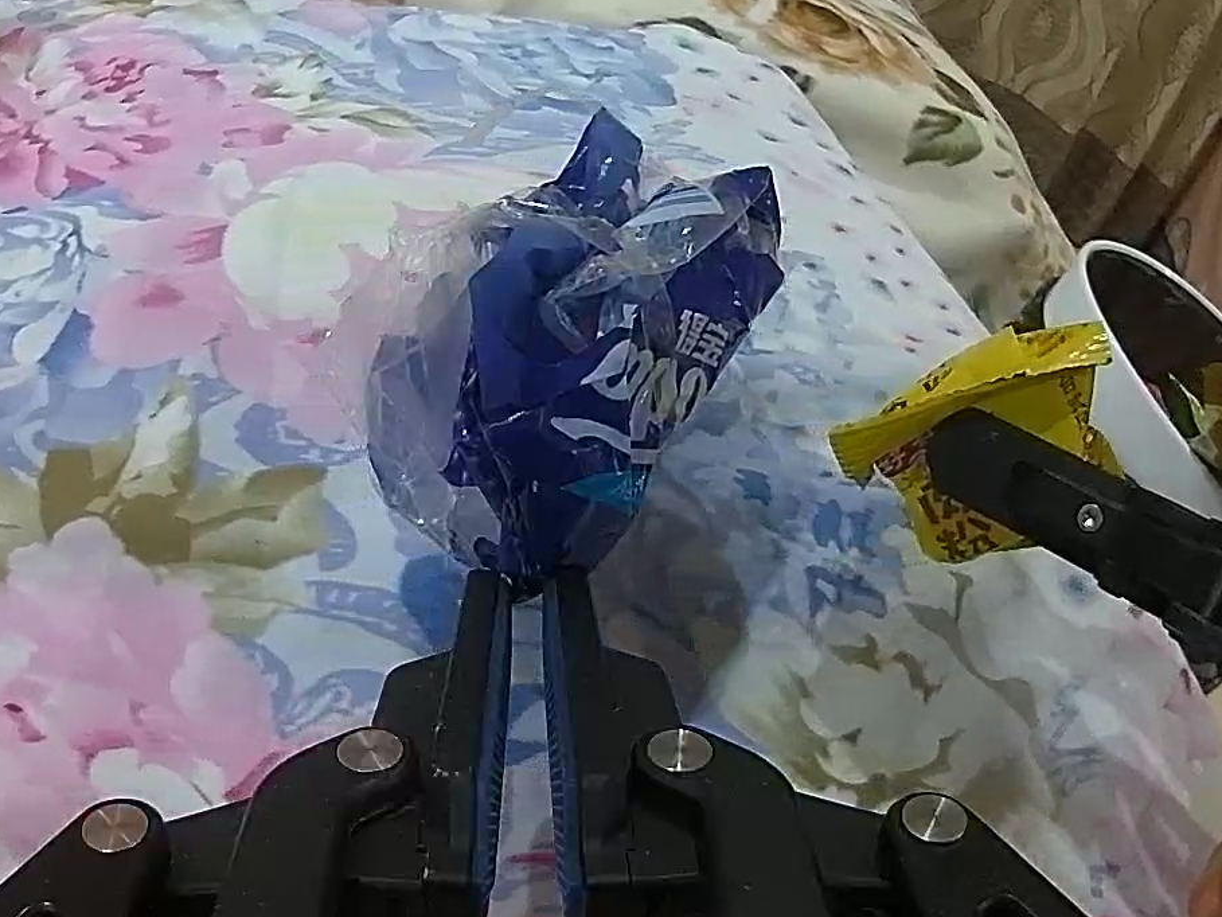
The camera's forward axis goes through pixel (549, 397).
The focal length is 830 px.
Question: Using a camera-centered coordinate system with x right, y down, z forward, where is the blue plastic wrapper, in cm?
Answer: (0.8, -0.8, 11.3)

